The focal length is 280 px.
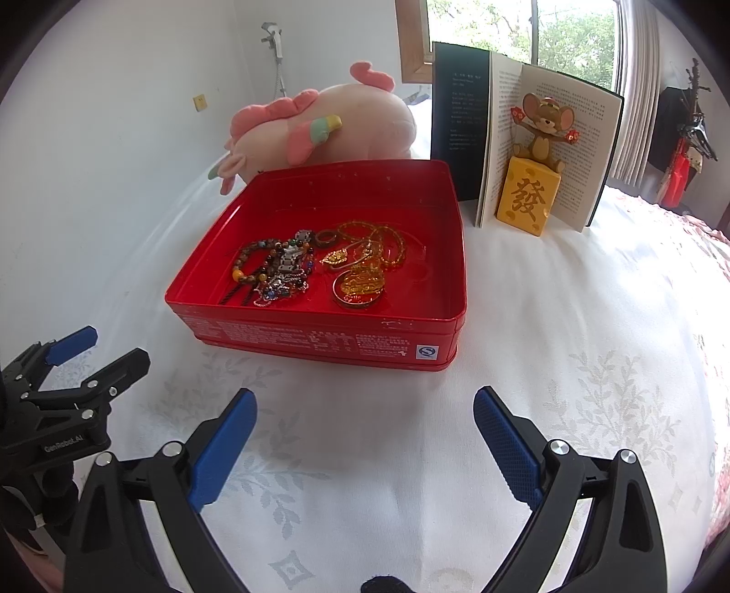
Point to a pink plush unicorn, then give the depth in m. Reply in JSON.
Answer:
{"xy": [320, 132], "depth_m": 0.297}

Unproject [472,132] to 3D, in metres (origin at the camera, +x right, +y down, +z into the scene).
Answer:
(0.131, -0.216, 0.269)

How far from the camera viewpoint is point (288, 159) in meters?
0.312

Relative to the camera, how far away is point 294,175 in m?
0.332

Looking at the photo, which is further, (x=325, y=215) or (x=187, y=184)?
(x=187, y=184)

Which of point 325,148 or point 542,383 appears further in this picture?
point 325,148

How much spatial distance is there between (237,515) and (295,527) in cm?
4.8

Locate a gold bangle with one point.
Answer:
(360, 285)

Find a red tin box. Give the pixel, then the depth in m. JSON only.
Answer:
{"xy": [320, 335], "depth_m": 0.193}

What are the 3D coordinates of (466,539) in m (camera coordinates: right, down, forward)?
(0.068, 0.151, 0.129)

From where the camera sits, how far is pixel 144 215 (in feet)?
2.927

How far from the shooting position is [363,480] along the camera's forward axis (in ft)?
0.549

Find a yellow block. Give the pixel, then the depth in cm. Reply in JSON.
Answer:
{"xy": [532, 182], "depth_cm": 26.0}

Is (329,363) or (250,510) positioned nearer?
(250,510)

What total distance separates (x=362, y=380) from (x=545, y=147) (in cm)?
32.3

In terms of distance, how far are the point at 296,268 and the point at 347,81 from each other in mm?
1643

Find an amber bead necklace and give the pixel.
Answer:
(383,237)

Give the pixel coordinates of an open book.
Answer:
[587, 152]

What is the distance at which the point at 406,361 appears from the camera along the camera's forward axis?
0.202 m

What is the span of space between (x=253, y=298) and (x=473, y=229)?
0.864ft

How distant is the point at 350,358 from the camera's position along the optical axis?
21.4 centimetres

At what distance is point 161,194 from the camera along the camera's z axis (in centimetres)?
95.6

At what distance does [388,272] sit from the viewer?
280mm
